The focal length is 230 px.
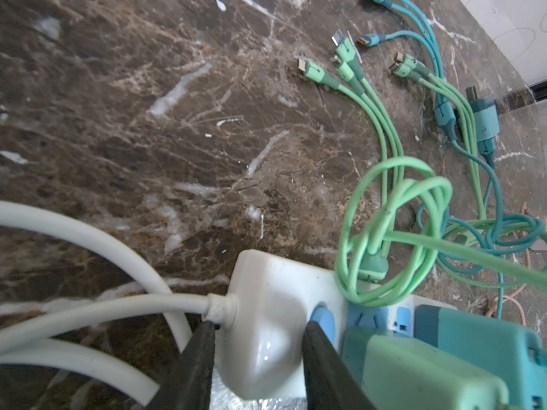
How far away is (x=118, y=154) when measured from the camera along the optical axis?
92mm

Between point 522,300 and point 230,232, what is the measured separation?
1.528 feet

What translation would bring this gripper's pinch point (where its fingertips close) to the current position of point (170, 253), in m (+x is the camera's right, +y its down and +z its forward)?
(-0.039, -0.031, 0.006)

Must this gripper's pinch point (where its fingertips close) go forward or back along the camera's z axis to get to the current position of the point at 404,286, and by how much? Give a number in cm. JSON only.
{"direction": "forward", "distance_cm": 2.2}

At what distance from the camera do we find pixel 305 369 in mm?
90

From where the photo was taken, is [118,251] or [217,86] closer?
[118,251]

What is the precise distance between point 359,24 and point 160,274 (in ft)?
0.778

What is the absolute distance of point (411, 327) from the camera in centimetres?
14.3

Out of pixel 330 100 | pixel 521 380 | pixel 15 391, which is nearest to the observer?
pixel 15 391

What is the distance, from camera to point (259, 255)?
0.097m

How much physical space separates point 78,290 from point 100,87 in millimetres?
76

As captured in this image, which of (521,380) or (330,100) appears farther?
(330,100)

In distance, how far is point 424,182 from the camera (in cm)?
9.4

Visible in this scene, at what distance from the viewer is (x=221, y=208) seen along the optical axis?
115 mm

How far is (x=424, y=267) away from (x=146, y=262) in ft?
0.429

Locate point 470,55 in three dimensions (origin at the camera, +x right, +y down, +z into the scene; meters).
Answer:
(0.283, -0.202, 0.353)

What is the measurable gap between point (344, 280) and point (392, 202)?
3.7 centimetres

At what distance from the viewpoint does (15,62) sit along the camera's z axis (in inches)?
3.01

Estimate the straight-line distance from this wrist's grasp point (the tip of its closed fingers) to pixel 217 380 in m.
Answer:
0.033

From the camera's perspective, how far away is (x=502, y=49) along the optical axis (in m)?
0.497

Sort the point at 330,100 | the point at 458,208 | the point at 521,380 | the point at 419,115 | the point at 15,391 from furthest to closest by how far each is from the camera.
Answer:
the point at 458,208 → the point at 419,115 → the point at 330,100 → the point at 521,380 → the point at 15,391

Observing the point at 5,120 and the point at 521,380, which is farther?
the point at 521,380

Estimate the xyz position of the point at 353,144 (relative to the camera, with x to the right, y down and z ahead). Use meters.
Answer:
(0.060, -0.044, 0.180)

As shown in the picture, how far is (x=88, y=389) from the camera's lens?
0.259 feet

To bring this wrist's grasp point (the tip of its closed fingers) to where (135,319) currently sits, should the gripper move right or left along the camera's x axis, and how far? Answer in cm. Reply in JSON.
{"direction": "left", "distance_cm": 4.9}

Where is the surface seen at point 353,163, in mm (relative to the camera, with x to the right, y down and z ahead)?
(60, -30, 178)

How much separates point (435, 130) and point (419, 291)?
0.164 meters
